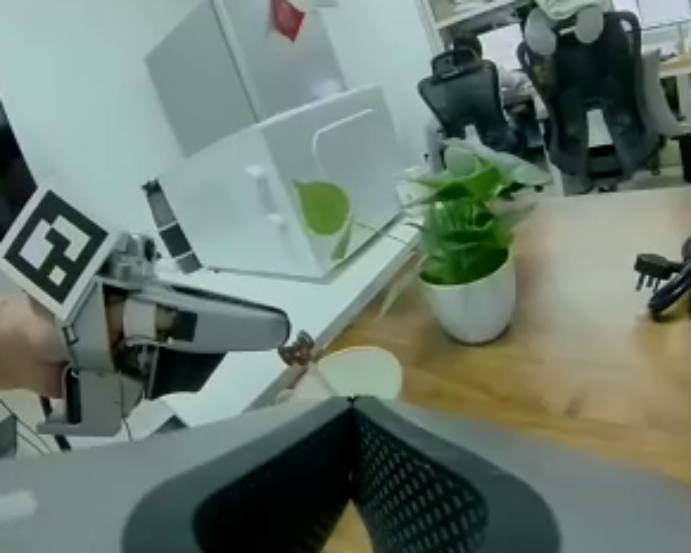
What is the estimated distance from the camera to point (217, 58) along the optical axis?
0.984 meters

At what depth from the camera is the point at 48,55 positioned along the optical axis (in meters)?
0.911

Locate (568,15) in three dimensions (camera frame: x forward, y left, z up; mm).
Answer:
(947, -803, 917)

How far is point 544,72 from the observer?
1.204 m

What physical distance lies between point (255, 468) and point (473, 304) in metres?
0.282

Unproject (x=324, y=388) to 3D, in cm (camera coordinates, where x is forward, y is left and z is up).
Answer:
(25.7, 1.6, -8.1)

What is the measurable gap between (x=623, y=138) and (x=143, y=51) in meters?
1.967

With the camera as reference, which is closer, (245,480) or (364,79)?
(245,480)

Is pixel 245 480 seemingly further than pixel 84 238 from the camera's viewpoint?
No

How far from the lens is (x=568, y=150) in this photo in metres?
1.359

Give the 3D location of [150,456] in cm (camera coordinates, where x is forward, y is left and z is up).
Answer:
(7.4, 4.4, -4.2)

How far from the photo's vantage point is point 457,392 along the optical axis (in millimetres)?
317

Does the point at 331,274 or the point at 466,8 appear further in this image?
the point at 466,8

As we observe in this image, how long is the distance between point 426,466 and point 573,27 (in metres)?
1.509

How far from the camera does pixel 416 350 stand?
0.389m

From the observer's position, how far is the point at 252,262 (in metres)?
0.651

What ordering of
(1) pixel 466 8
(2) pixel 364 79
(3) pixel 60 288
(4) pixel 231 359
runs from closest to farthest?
(3) pixel 60 288 → (4) pixel 231 359 → (2) pixel 364 79 → (1) pixel 466 8

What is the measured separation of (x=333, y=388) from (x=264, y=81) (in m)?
1.066

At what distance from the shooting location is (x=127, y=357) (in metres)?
0.232

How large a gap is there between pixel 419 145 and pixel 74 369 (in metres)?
2.568

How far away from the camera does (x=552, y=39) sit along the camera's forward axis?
0.999 m

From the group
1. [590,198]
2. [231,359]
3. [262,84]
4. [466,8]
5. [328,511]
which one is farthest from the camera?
[466,8]

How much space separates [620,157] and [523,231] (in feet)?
3.744
